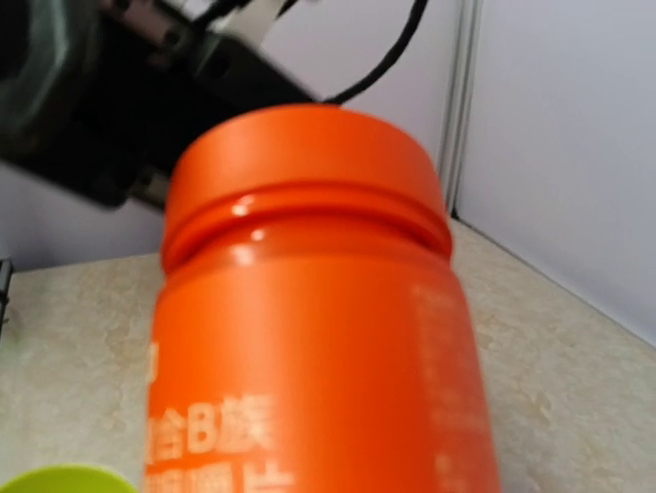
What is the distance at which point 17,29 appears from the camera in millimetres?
105

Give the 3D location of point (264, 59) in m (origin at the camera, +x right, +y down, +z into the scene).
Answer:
(-0.020, -0.059, 0.160)

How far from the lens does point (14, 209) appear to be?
65.7cm

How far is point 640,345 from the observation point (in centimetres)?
57.6

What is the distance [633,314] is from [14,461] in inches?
28.27

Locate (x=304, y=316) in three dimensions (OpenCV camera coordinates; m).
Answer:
(-0.003, 0.008, 0.057)

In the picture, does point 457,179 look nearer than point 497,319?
No

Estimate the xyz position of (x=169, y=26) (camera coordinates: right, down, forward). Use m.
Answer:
(-0.049, -0.068, 0.150)

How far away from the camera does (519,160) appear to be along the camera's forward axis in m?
0.80

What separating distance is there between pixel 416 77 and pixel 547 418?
0.60 metres

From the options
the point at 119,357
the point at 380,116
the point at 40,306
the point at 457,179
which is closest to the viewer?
the point at 119,357

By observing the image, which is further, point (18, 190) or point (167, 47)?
point (18, 190)

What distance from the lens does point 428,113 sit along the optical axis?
0.90 metres

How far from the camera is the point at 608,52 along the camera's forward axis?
61.6 centimetres

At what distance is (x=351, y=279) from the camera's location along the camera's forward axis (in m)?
0.06

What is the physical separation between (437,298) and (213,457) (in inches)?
1.33

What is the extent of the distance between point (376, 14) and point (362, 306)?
80.9 centimetres

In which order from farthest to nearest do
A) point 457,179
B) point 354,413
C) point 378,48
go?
1. point 457,179
2. point 378,48
3. point 354,413

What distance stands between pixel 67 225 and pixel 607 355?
28.59 inches

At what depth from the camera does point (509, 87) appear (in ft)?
2.62

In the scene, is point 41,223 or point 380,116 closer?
point 41,223

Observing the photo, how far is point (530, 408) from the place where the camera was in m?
0.48

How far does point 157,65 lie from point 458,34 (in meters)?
0.81
